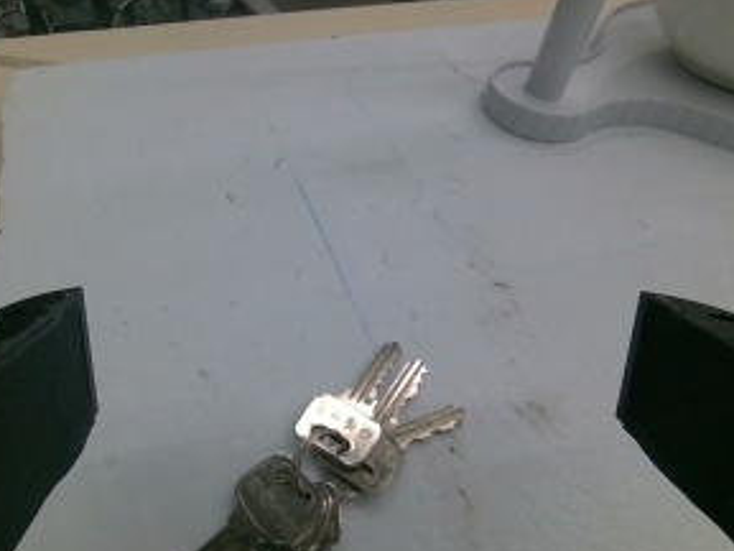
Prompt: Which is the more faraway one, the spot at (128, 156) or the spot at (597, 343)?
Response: spot at (128, 156)

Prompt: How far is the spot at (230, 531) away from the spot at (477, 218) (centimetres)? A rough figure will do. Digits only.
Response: 17

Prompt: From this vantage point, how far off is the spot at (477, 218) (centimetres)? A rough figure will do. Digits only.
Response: 26

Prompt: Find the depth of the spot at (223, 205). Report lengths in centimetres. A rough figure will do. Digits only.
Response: 24

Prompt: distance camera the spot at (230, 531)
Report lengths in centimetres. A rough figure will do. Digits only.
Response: 15

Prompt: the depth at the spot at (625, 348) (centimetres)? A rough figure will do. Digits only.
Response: 22

